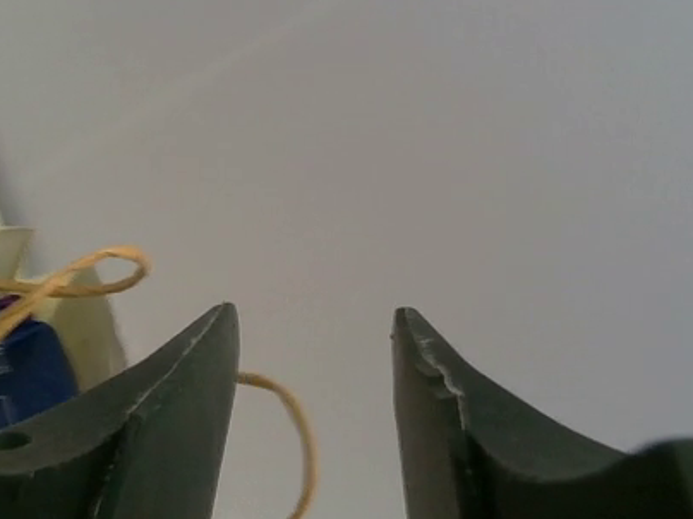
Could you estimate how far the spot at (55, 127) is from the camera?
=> Approximately 606 millimeters
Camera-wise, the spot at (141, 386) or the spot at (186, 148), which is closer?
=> The spot at (141, 386)
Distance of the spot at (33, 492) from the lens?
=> Approximately 46 millimeters
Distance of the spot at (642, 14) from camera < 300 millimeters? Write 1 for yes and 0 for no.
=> 0
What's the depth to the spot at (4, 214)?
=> Approximately 634 millimeters
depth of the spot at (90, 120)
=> Approximately 592 millimeters
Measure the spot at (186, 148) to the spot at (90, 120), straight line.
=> Approximately 103 millimeters
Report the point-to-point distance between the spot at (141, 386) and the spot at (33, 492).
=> Approximately 52 millimeters
